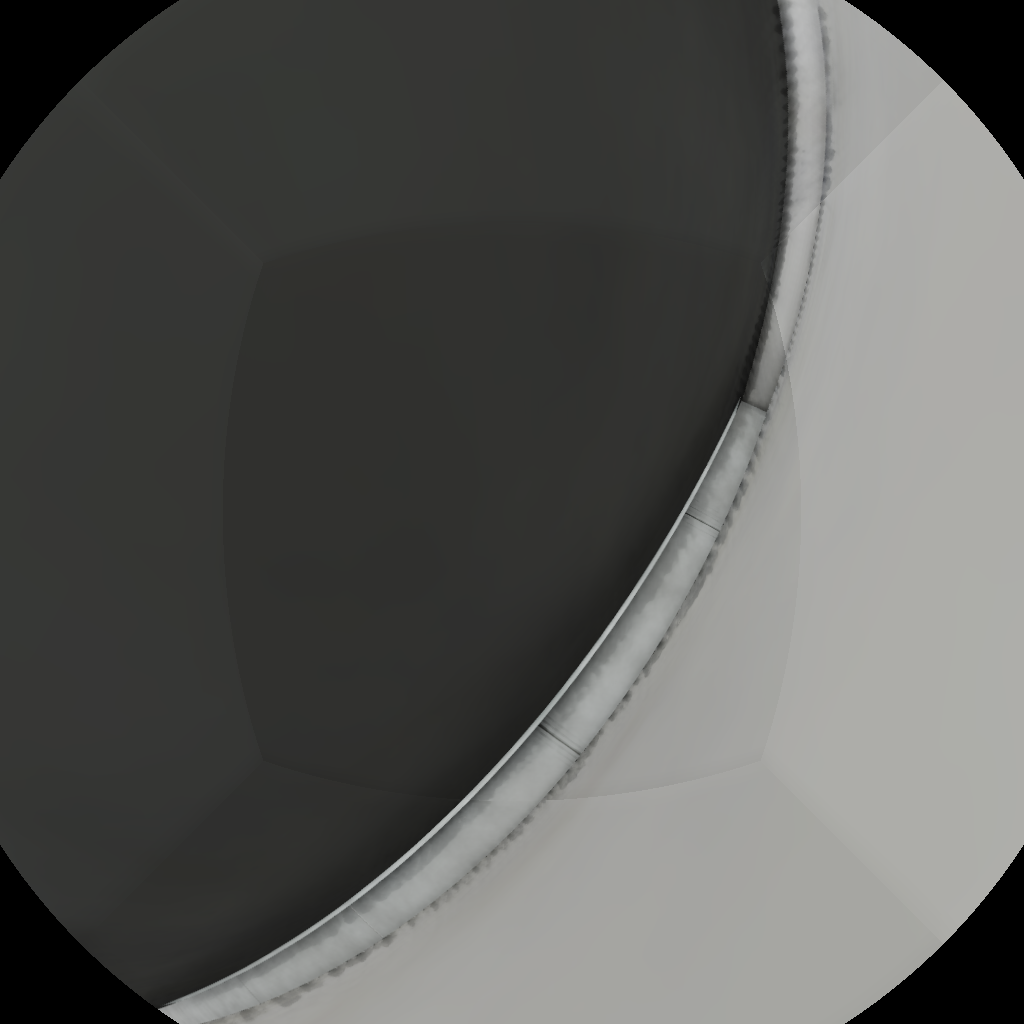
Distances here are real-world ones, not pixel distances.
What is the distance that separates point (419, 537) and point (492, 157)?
0.359 ft

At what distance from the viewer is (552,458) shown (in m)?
0.16

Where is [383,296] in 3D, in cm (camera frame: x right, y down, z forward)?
(-2.7, -4.5, 6.4)

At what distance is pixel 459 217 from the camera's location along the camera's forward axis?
6.5 centimetres

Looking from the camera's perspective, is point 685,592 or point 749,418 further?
point 749,418

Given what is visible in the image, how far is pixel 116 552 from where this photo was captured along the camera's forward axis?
0.04m

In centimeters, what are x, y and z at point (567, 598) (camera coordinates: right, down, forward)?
(4.5, 7.0, 28.8)

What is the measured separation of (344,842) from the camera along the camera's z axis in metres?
0.19

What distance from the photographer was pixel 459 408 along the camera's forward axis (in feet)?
0.32

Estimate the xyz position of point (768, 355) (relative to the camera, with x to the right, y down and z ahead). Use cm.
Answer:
(81.0, -49.4, 89.2)

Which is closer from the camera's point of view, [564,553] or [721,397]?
[564,553]

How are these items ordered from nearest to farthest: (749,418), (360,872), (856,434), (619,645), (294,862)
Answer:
(856,434)
(294,862)
(360,872)
(619,645)
(749,418)

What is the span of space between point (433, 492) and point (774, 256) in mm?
1075

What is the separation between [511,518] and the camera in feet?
0.50

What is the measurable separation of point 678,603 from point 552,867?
27.95 inches

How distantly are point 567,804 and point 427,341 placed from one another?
294 mm

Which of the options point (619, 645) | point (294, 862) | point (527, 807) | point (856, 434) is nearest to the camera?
point (856, 434)

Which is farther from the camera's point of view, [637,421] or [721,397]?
[721,397]

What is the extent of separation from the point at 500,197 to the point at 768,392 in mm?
1291

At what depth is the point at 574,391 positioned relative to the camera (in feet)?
0.47

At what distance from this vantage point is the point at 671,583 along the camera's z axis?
2.449ft

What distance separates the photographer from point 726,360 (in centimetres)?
44.5

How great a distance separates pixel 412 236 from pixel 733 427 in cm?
120.9
